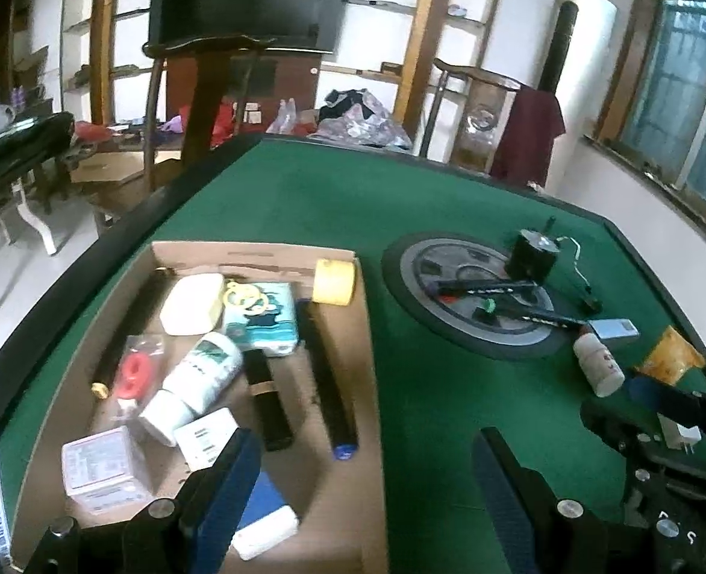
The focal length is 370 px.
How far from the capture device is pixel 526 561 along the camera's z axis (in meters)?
0.057

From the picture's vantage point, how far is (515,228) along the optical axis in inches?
21.72

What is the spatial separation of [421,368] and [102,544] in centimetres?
25.9

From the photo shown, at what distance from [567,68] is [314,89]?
55.47 inches

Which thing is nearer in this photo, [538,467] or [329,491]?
[329,491]

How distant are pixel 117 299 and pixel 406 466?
0.254 metres

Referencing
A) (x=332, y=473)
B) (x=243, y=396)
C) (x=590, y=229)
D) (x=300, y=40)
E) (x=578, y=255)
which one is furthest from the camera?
(x=300, y=40)

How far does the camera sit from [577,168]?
1.780 meters

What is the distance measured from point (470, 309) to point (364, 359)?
0.155 metres

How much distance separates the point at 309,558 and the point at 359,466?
0.217ft

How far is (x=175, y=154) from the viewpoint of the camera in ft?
6.053

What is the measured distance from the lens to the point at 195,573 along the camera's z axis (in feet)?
0.175

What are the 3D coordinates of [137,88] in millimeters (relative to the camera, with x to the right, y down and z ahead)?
(-1486, -1442, 2000)

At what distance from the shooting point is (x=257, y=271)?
333 mm

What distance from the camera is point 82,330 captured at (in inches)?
10.27

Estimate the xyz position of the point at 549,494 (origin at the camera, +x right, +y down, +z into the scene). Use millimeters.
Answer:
(48, 48, 70)

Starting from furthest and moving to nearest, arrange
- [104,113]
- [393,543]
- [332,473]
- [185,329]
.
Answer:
[104,113] > [185,329] > [332,473] > [393,543]

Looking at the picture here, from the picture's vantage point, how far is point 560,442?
0.795 feet

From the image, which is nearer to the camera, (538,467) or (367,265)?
(538,467)

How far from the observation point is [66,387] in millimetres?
182

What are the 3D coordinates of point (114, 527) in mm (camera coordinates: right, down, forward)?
(-58, 54, 60)

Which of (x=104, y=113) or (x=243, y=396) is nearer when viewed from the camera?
(x=243, y=396)

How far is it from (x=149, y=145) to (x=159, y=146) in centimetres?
132.4
